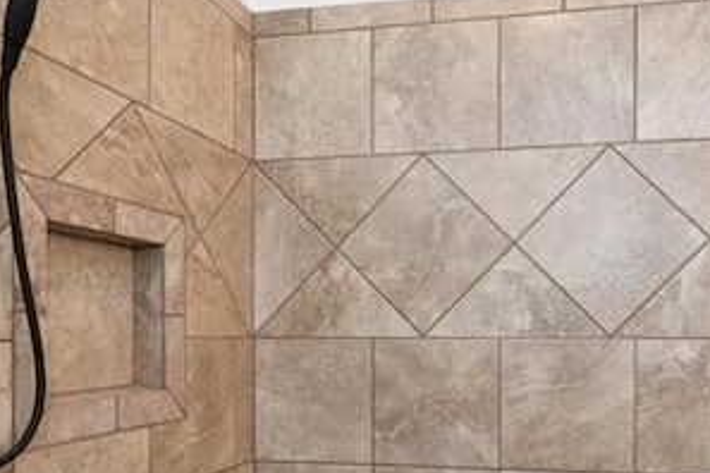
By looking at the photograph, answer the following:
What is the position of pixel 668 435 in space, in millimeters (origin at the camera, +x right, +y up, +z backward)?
(715, -452, -1369)

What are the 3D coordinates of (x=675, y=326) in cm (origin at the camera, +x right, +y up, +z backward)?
(73, -20, -140)

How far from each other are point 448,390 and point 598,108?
2.49 feet

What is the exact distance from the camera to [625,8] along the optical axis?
5.12 ft

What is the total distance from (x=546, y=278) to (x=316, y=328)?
593 mm

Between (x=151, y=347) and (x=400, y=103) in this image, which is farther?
(x=400, y=103)

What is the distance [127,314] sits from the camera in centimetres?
145

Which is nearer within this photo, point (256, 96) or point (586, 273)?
point (586, 273)

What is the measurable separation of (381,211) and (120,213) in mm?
602

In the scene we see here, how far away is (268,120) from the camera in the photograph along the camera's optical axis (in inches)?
72.5

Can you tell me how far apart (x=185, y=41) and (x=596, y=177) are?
0.96 metres

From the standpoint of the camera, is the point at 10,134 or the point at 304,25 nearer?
the point at 10,134

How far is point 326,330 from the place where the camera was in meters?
1.70

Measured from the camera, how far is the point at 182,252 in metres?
1.52

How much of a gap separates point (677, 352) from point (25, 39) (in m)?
1.33

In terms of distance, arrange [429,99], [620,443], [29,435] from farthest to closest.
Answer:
[429,99]
[620,443]
[29,435]

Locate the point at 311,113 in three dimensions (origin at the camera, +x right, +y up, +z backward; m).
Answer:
(-0.09, 0.30, -1.80)

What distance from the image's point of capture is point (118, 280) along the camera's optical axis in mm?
1433

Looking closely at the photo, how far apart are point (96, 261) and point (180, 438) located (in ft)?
1.32

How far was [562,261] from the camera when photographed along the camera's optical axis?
1513mm

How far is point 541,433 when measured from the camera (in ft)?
4.83

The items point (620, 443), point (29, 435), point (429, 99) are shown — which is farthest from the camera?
point (429, 99)

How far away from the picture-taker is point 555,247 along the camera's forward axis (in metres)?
1.52
